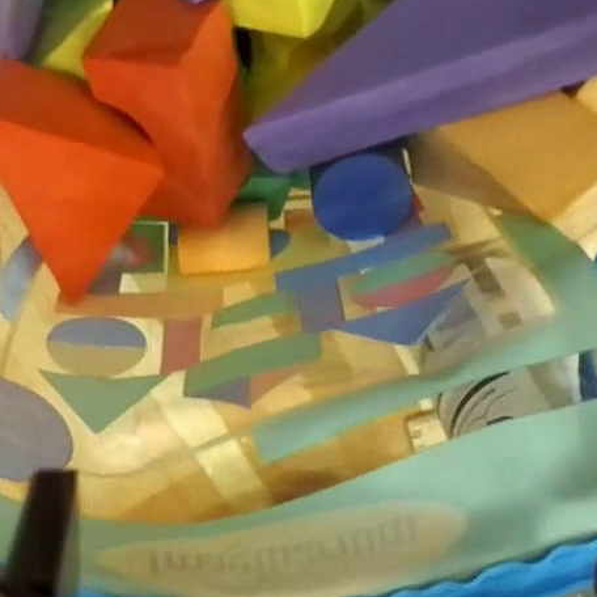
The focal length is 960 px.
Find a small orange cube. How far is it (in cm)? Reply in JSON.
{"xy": [223, 244], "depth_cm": 38.6}
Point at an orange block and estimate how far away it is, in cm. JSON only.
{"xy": [533, 153], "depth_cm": 32.3}
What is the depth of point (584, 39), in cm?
29.0
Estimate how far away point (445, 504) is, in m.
0.261
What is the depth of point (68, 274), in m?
0.363
